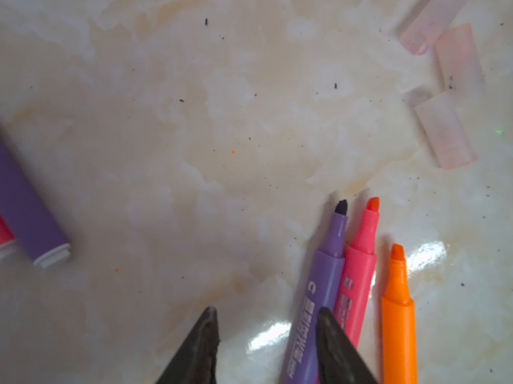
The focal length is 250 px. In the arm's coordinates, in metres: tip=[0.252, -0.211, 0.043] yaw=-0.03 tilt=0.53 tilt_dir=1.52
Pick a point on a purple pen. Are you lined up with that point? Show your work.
Purple pen: pixel (300, 366)
Going straight down, the gripper lands at: (262, 287)
Gap right in the image ≈ 0.019 m
Gap up in the image ≈ -0.031 m
Image right, in the arm's axes = (cos(yaw), sin(yaw)) = (cos(-0.03), sin(-0.03)) = (1.000, -0.030)
Image up, in the arm's axes = (-sin(yaw), cos(yaw)) = (0.030, 1.000)
Move = gap right * image right + gap up * image up = 0.019 * (1.000, -0.030) + (-0.031) * (0.030, 1.000) = (0.018, -0.032) m
Target = tip + move = (0.252, -0.211) + (0.018, -0.032) = (0.270, -0.243) m
Distance to move = sqrt(0.018^2 + (-0.032)^2) = 0.037 m
Lined up (within 0.02 m)? 0.037 >= 0.02, so no
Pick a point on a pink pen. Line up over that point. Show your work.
Pink pen: pixel (359, 269)
Going straight down, the gripper lands at: (262, 287)
Gap right in the image ≈ 0.048 m
Gap up in the image ≈ 0.012 m
Image right, in the arm's axes = (cos(yaw), sin(yaw)) = (cos(-0.03), sin(-0.03)) = (1.000, -0.030)
Image up, in the arm's axes = (-sin(yaw), cos(yaw)) = (0.030, 1.000)
Move = gap right * image right + gap up * image up = 0.048 * (1.000, -0.030) + 0.012 * (0.030, 1.000) = (0.048, 0.011) m
Target = tip + move = (0.252, -0.211) + (0.048, 0.011) = (0.300, -0.200) m
Distance to move = sqrt(0.048^2 + 0.011^2) = 0.049 m
Lined up before the move (within 0.02 m)? 0.049 >= 0.02, so no
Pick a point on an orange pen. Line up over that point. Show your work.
Orange pen: pixel (398, 304)
Going straight down, the gripper lands at: (262, 287)
Gap right in the image ≈ 0.067 m
Gap up in the image ≈ -0.004 m
Image right, in the arm's axes = (cos(yaw), sin(yaw)) = (cos(-0.03), sin(-0.03)) = (1.000, -0.030)
Image up, in the arm's axes = (-sin(yaw), cos(yaw)) = (0.030, 1.000)
Move = gap right * image right + gap up * image up = 0.067 * (1.000, -0.030) + (-0.004) * (0.030, 1.000) = (0.067, -0.006) m
Target = tip + move = (0.252, -0.211) + (0.067, -0.006) = (0.319, -0.217) m
Distance to move = sqrt(0.067^2 + (-0.006)^2) = 0.067 m
Lined up before the move (within 0.02 m)? 0.067 >= 0.02, so no
